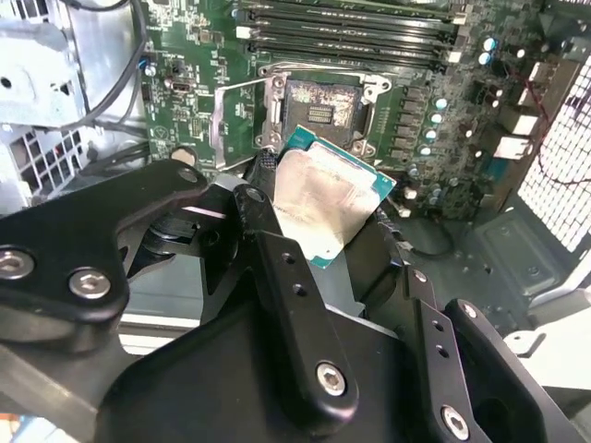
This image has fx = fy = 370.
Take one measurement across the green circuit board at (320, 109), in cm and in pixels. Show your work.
Real size ≈ 28.3 cm
Edges: (146, 109), (498, 109)
Size in the image = 498 - 146 = 352 px
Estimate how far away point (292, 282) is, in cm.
7.9
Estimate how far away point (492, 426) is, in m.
0.088
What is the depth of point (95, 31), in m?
0.277
